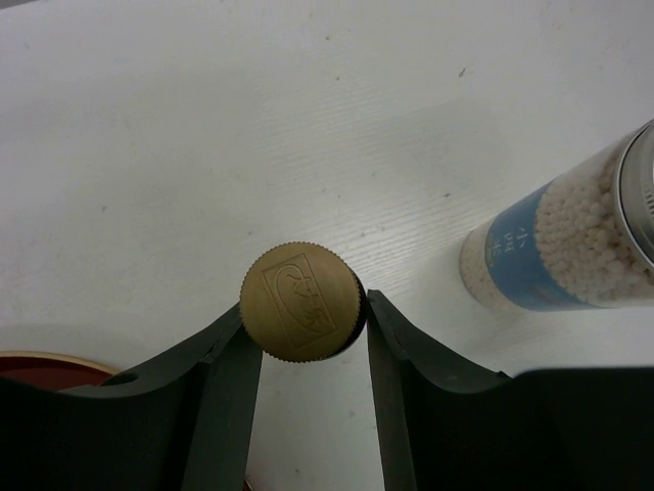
Input: What's the depth of the tray near (46, 366) in this frame? I need it in inches.
Output: 8.8 in or so.
Input: How far do you reckon the surface at (442, 30) is from the tray near (46, 366)? I need it in inches.
Output: Close to 13.1 in.
Input: Depth of the surface at (510, 174) minus depth of the surface at (227, 330)? I need it in inches.
Output: My estimate is 6.3 in.
Input: How far from the camera would you say the surface at (336, 395) is? I need it in inches.
Output: Close to 9.2 in.
Input: camera-to-surface at (442, 30) minus camera-to-surface at (246, 472)? I need it in inches.
Output: The surface at (442, 30) sits 2.3 in further back.
Input: Which of the two, the surface at (219, 400) or the surface at (527, 26), is further from the camera?
Output: The surface at (527, 26) is further away.
